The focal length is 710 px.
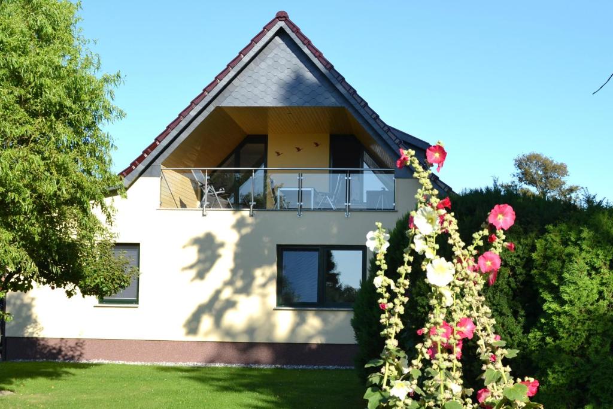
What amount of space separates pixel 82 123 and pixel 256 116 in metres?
7.25

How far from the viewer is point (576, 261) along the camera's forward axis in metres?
5.99

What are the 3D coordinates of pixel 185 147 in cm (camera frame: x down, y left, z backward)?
(-132, 280, -1636)

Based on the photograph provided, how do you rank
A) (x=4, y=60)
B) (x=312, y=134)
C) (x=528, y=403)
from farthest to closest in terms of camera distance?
1. (x=312, y=134)
2. (x=4, y=60)
3. (x=528, y=403)

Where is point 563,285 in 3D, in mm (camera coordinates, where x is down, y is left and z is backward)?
(687, -2170, -5957)

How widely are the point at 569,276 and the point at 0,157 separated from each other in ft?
21.0

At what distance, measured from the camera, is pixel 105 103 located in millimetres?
10078

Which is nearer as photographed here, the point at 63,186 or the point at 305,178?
the point at 63,186

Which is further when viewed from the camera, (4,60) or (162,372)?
(162,372)

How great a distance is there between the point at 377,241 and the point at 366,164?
13.4 m

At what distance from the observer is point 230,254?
15.7m

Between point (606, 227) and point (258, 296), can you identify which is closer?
point (606, 227)

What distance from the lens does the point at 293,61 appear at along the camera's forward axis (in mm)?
15750

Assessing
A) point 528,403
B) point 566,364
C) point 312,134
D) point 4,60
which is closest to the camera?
point 528,403

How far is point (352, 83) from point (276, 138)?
3385mm

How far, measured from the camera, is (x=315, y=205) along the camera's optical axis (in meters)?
15.6

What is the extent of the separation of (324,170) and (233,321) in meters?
3.90

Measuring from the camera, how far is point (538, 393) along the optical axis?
5941mm

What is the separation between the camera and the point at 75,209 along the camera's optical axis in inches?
389

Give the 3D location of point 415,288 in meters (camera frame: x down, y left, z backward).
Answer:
(0.83, -1.07, -6.95)

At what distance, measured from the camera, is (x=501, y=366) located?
14.0 ft

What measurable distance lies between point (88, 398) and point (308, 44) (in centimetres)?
878

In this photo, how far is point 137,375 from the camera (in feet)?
43.9
